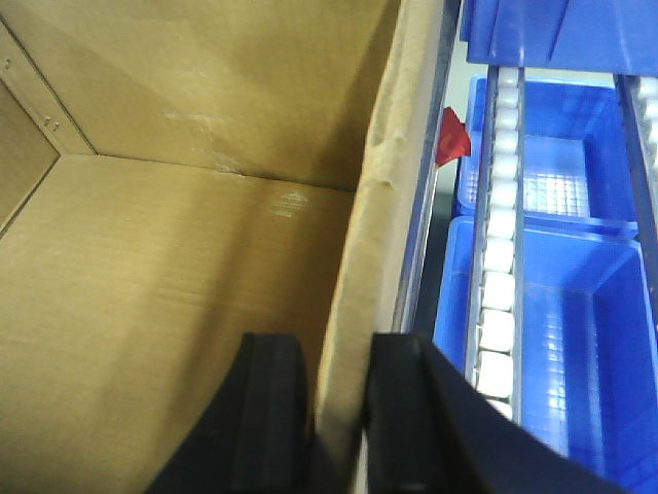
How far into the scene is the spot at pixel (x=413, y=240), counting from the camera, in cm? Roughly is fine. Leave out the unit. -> 39
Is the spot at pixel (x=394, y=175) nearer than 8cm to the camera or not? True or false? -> False
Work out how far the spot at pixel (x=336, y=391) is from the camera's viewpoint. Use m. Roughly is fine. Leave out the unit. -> 0.10
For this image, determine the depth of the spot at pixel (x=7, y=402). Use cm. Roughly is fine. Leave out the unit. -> 30
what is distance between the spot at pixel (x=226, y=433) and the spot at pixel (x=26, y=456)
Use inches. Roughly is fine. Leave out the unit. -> 11
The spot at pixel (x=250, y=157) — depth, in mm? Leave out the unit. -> 367
